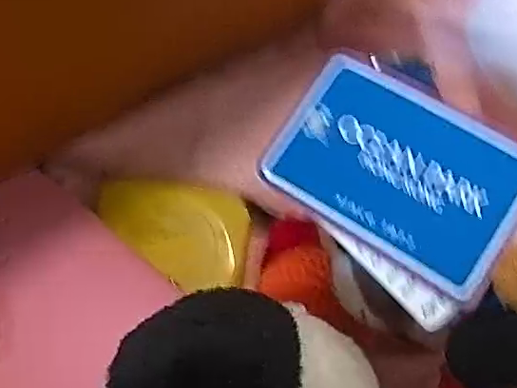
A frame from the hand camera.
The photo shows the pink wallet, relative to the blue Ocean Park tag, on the left.
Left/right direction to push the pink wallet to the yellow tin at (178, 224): right.
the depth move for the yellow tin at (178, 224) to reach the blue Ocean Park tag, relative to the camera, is closer
